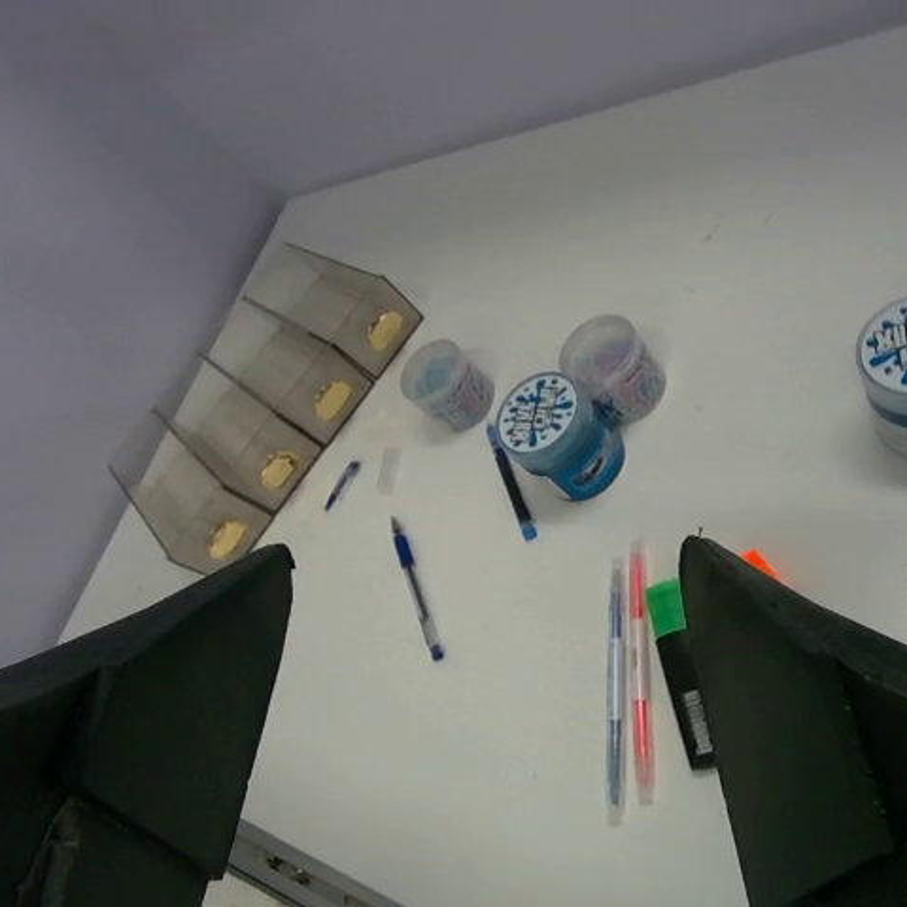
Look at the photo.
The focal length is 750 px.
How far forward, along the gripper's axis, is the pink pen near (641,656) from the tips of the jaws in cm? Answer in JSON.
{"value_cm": 11.2}
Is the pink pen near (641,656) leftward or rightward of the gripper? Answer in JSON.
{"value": "right"}
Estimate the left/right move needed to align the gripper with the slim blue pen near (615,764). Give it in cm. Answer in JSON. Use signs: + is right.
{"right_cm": 6.4}
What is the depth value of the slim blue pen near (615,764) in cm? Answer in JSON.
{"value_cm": 42.0}
